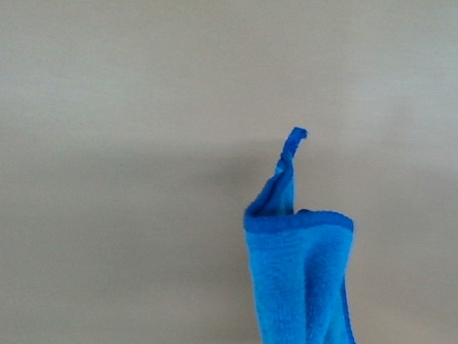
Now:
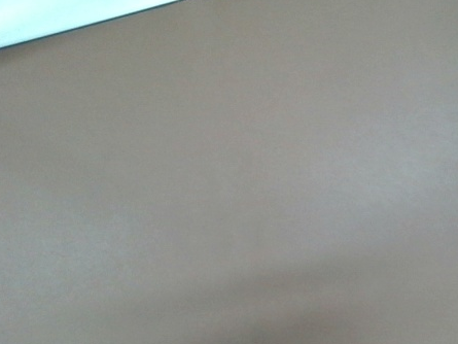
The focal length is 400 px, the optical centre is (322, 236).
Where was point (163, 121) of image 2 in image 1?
out of view
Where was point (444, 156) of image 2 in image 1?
out of view
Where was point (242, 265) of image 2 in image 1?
[356, 169]
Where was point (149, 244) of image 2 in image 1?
[210, 95]
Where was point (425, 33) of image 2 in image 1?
out of view
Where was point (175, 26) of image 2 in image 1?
out of view
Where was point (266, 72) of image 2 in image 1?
out of view
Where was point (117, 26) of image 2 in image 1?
out of view
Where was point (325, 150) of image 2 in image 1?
out of view
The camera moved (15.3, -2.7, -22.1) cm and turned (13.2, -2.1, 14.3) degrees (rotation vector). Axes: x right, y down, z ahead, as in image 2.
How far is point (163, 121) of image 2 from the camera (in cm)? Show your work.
Same point in image 1: out of view, so can't triangulate
Estimated depth ≈ 57.3 cm
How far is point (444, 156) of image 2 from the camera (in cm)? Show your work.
Same point in image 1: out of view, so can't triangulate
Estimated depth ≈ 54.5 cm
